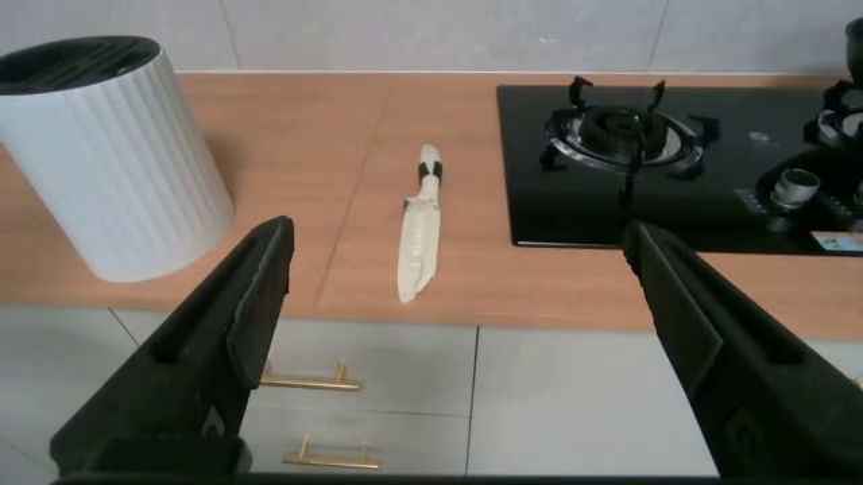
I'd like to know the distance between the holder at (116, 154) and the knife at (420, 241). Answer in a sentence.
The vector from the holder at (116, 154) to the knife at (420, 241) has a length of 0.283 meters.
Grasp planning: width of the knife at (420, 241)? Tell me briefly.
The true width of the knife at (420, 241) is 0.043 meters.
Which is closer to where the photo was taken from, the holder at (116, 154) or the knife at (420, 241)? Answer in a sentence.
In this photo, of the holder at (116, 154) and the knife at (420, 241), the one closer to the camera is the holder.
